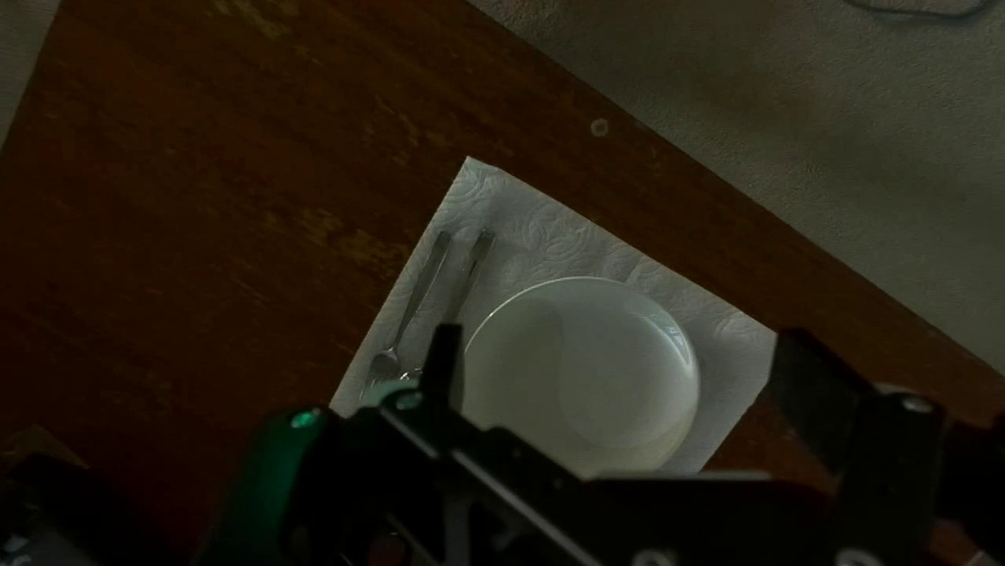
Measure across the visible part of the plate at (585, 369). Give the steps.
Actual size ~ 22.1 cm
Edges: (484, 320), (691, 424)
Apparent size = sqrt((691 - 484)**2 + (424 - 320)**2) = 232 px
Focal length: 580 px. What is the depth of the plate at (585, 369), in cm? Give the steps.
Distance from the camera = focal length * actual size / apparent size = 580 * 22.1 / 232 = 55.2 cm
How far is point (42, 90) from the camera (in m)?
0.478
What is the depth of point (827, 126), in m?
1.219
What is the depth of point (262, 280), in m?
0.523
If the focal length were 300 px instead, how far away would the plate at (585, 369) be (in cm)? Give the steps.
Distance from the camera = focal length * actual size / apparent size = 300 * 22.1 / 232 = 28.6 cm
